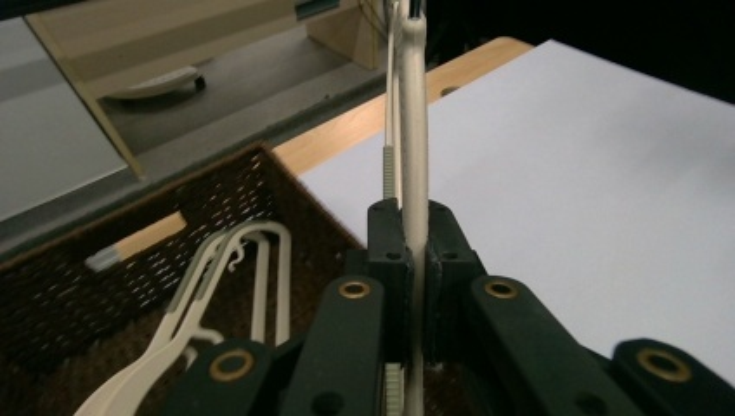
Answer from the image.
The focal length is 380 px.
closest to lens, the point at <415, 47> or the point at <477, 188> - The point at <415, 47>.
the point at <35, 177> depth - 117.3 centimeters.
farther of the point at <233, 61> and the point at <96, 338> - The point at <233, 61>.
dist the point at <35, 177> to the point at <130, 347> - 119.6 centimeters.
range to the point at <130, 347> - 34.0 centimeters.
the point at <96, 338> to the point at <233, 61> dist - 194.7 centimeters.
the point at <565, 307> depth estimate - 35.3 centimeters.
